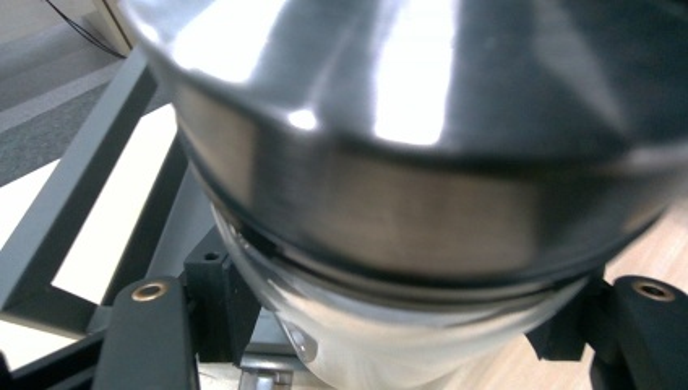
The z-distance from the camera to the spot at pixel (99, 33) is 1669 mm.
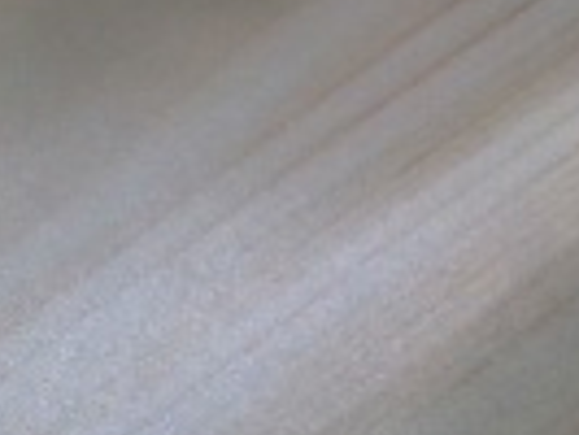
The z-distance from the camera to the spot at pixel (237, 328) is 81 mm.
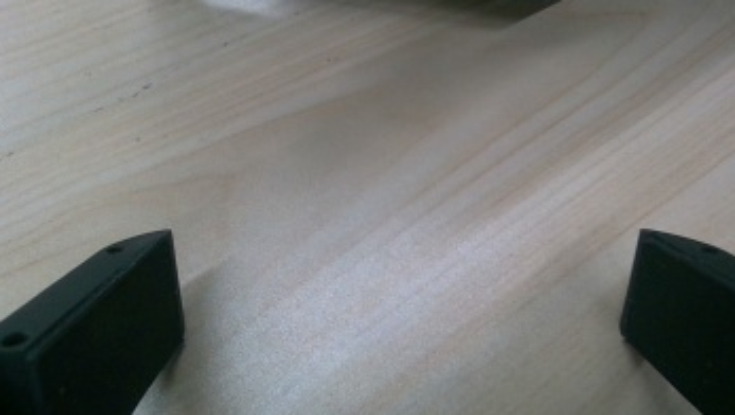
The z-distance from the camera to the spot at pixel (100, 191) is 88 mm.
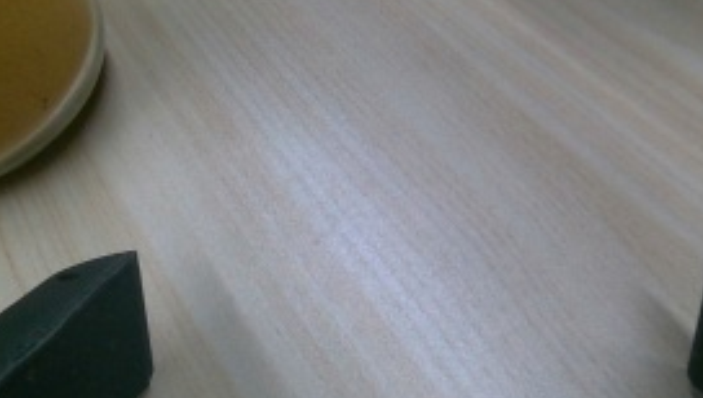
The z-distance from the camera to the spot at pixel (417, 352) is 130 mm.
